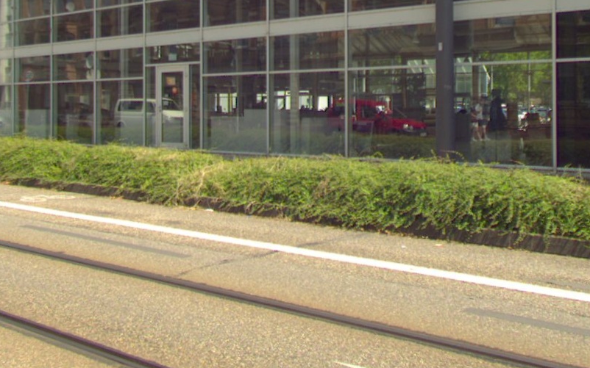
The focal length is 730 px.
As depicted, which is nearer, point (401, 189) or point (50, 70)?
point (401, 189)

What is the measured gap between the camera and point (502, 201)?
8.28 metres

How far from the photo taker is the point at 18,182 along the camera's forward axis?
14.0 metres

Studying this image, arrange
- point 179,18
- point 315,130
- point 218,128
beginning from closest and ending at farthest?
point 315,130 < point 218,128 < point 179,18

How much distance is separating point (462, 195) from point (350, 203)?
1467 millimetres

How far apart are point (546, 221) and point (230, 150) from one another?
11.6 metres

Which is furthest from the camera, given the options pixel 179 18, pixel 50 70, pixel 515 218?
pixel 179 18

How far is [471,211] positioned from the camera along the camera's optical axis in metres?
8.30

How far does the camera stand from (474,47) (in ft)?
133

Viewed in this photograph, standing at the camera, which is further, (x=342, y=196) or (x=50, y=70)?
(x=50, y=70)

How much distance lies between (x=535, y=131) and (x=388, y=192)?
15277 mm

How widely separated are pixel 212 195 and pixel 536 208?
4814 millimetres

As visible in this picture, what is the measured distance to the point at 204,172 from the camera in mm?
11803

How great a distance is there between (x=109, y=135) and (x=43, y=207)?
15.4 m

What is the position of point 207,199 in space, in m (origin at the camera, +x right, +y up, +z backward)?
(-1.30, -0.21, -10.98)

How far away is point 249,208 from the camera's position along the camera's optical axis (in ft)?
33.7

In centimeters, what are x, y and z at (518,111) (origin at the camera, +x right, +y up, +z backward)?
(1217, 391, -4039)

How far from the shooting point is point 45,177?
1383cm

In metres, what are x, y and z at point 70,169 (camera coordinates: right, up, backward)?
(-4.14, 0.27, -13.41)

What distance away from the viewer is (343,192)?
9.63 meters

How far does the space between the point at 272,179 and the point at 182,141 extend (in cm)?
836

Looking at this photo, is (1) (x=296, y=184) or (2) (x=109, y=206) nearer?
(1) (x=296, y=184)

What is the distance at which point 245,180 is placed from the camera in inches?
428
